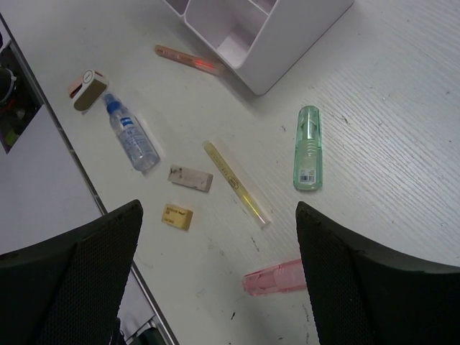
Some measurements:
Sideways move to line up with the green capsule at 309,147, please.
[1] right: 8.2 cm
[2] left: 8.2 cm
[1] right: 8.2 cm
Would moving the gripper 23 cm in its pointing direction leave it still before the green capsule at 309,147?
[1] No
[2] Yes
[1] No
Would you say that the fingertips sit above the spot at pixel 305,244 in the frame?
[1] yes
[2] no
[1] yes
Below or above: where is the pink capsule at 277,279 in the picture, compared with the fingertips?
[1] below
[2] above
[1] below
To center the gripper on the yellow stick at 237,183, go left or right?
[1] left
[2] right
[2] right
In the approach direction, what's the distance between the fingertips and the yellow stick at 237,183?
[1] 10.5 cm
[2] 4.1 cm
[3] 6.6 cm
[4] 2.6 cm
[1] 10.5 cm
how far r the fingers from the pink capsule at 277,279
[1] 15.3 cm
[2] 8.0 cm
[1] 15.3 cm
